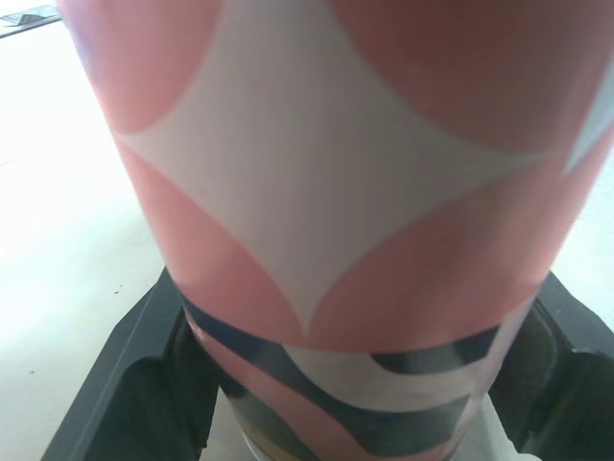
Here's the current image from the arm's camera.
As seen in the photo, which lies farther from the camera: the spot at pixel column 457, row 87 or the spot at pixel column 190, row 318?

The spot at pixel column 190, row 318, by depth.

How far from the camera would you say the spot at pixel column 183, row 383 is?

Maybe 6.2 centimeters.

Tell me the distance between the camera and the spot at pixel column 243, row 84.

Approximately 3.8 centimeters.

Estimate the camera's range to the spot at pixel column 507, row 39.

Close to 3.4 centimeters.

